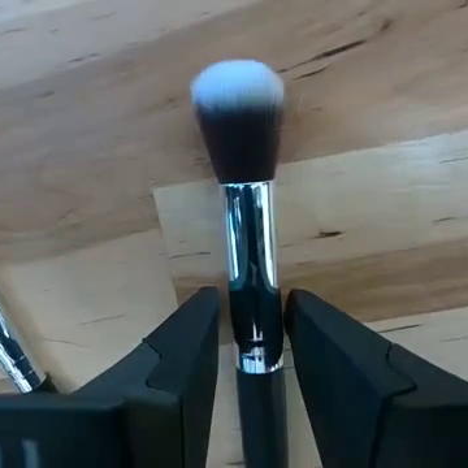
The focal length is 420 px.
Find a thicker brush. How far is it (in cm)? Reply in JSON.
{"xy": [237, 89], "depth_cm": 8.1}
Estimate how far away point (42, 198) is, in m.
0.097
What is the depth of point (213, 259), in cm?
9.8
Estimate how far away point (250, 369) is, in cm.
9.5
